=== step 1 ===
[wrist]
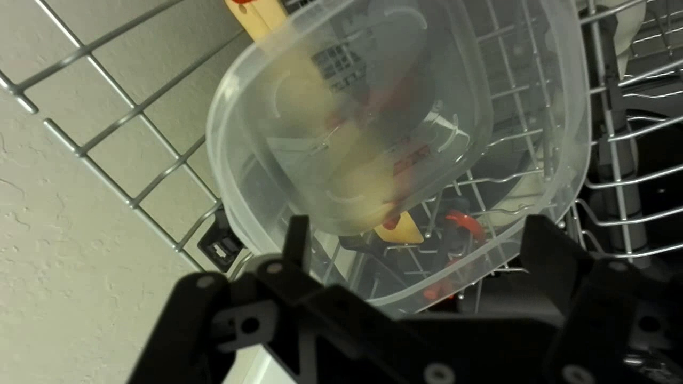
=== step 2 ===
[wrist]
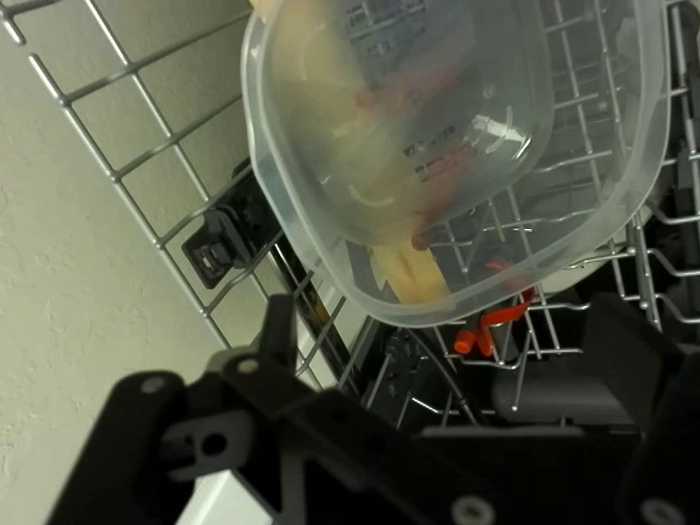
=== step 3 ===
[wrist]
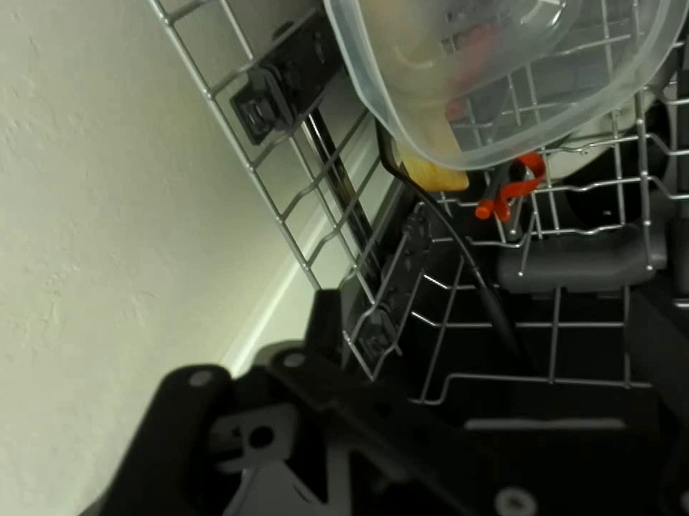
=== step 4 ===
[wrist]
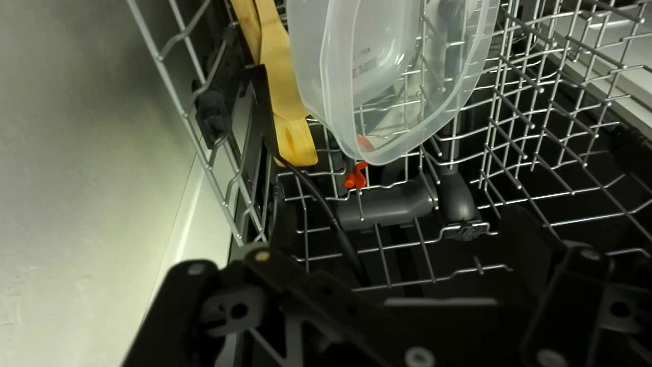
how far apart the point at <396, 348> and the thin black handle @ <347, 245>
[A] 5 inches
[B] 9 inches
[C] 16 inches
[C]
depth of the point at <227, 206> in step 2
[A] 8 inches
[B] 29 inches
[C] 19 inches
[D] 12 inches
[D]
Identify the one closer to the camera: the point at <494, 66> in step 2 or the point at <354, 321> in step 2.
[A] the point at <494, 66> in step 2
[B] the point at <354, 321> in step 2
[A]
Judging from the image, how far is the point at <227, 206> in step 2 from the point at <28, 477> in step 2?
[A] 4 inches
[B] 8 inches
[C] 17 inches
[B]
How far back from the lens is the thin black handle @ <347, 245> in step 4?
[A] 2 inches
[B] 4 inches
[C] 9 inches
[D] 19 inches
[D]
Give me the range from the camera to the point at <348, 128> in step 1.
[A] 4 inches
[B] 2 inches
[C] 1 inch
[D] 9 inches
[D]
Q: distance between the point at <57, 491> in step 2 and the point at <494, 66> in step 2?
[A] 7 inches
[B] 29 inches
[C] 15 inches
[C]
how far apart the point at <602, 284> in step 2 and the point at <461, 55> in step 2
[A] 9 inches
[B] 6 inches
[A]
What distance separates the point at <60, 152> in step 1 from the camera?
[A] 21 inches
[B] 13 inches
[B]
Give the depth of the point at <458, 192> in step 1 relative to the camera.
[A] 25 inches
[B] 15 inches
[B]
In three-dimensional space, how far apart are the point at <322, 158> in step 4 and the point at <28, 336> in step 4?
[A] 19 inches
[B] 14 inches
[B]
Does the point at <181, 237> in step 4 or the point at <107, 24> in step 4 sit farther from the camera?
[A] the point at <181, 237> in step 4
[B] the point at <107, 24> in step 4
[A]
